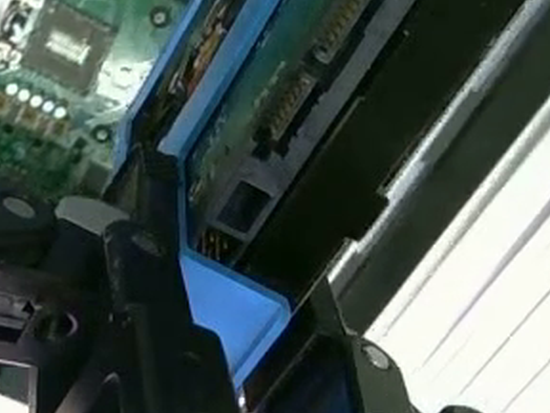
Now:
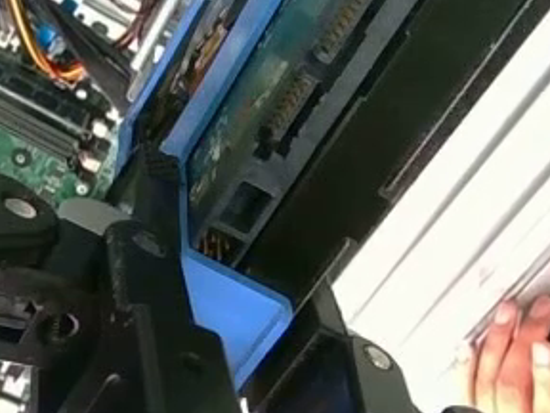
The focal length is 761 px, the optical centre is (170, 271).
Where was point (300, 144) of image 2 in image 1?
moved
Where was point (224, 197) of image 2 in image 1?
moved
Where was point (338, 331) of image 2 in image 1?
on the gripper
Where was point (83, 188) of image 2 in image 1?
hidden
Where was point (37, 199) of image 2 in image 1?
on the gripper
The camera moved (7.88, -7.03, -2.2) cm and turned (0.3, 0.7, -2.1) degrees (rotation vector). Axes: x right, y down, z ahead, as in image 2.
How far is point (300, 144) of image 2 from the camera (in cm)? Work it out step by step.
In image 1: it moved, so can't triangulate
Depth by eye ≈ 12.3 cm
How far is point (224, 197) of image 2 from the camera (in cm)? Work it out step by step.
In image 1: it moved, so can't triangulate
Depth by eye ≈ 12.8 cm
